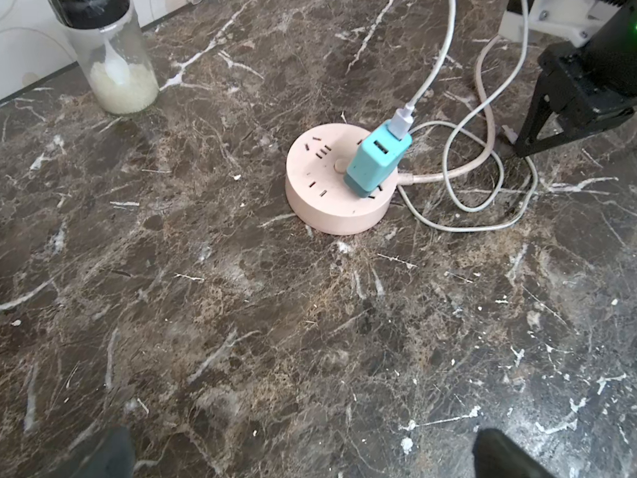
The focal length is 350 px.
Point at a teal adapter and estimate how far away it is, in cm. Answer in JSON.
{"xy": [382, 148], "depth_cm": 26.2}
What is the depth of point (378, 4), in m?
0.49
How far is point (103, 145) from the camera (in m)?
0.35
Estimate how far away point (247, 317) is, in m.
0.28
